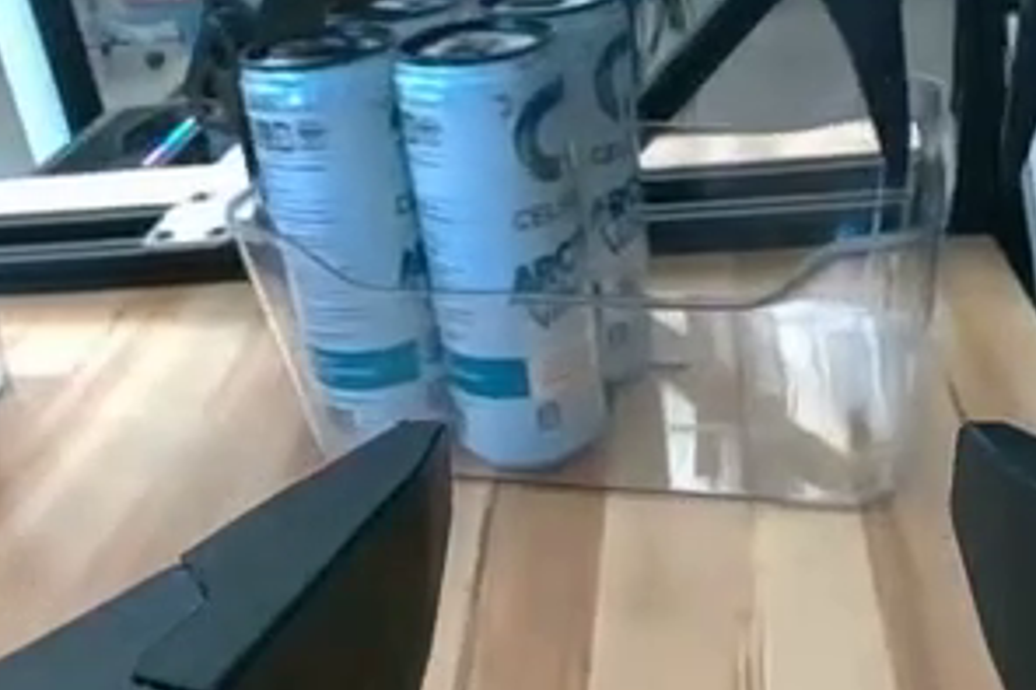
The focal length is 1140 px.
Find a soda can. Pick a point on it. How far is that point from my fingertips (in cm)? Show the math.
Where the fingertips would meet: pixel (721, 477), depth ≈ 11.0 cm
Soda can: pixel (316, 78), depth ≈ 36.9 cm
Ahead = object depth - fingertip depth = 36.9 - 11.0 = 25.9 cm
Right of the fingertips ≈ -10.8 cm
Down from the fingertips ≈ -8.4 cm
Straight-line distance = sqrt(ahead^2 + right^2 + down^2) = sqrt(25.9^2 + (-10.8)^2 + (-8.4)^2) = 29.3 cm
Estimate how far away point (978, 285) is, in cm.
51.9
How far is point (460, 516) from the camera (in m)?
0.402
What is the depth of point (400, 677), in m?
0.090
